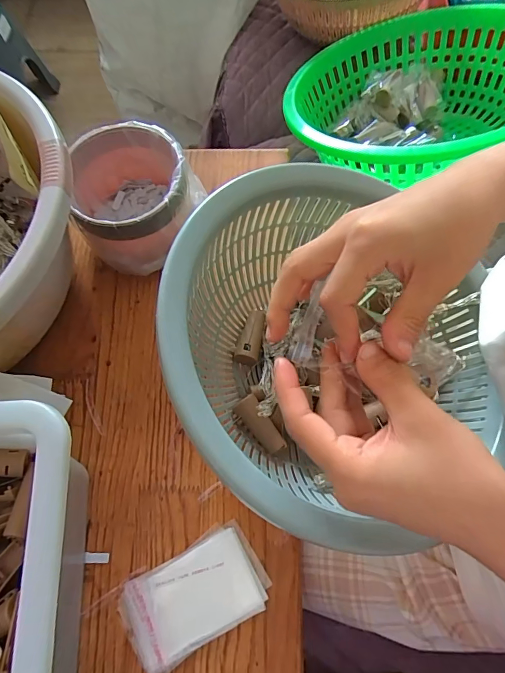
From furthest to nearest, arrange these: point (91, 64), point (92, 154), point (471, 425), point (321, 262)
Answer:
point (91, 64) > point (92, 154) > point (471, 425) > point (321, 262)

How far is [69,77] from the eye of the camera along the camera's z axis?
125.0 cm

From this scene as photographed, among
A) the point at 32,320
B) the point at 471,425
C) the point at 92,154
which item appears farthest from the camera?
the point at 92,154

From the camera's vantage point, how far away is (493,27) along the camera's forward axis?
51.0cm

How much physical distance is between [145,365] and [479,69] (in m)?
0.58

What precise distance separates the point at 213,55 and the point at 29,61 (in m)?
0.72

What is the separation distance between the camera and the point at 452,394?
35.6 centimetres

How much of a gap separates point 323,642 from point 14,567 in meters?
0.29

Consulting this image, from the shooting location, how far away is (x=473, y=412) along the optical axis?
0.33m

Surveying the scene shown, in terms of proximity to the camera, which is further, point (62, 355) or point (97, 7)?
point (97, 7)

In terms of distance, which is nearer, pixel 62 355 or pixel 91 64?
pixel 62 355

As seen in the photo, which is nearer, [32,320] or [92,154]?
[32,320]

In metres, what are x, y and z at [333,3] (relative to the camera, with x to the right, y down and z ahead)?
(0.109, -0.446, 0.540)

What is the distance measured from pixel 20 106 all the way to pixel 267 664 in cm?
49.8

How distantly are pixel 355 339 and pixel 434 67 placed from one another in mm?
558

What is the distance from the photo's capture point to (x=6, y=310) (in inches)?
10.73

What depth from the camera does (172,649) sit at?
30.6 centimetres

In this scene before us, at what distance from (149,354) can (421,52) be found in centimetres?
56.2

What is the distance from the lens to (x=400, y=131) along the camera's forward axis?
52.6 centimetres

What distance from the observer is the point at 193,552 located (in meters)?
0.33

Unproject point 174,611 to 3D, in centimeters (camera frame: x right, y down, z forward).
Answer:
(-6.1, 21.5, 31.5)

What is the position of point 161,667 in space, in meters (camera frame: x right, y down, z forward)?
(-0.068, 0.247, 0.301)

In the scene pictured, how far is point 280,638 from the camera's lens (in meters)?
0.31
